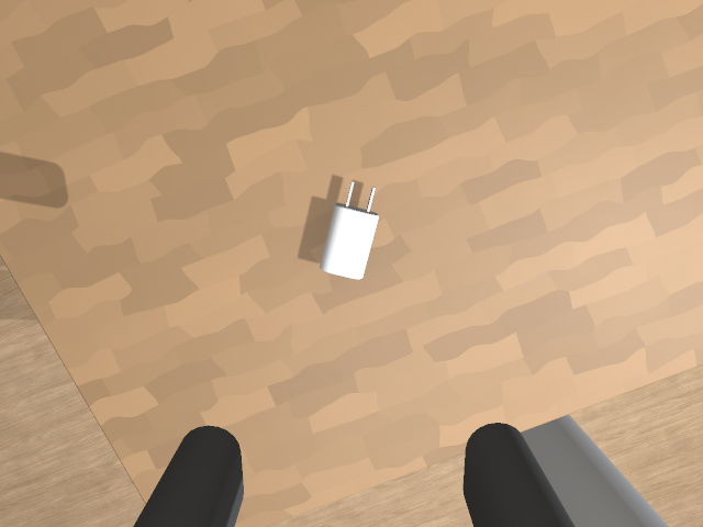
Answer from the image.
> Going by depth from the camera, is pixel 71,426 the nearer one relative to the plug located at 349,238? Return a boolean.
false
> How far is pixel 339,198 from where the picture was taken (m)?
roughly 0.287 meters
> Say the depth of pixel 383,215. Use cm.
roughly 29.0 centimeters
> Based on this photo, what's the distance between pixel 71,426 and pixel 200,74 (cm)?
roughly 140.4 centimeters
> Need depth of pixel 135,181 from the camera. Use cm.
roughly 28.3 centimeters
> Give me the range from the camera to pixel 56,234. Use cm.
roughly 28.8 centimeters
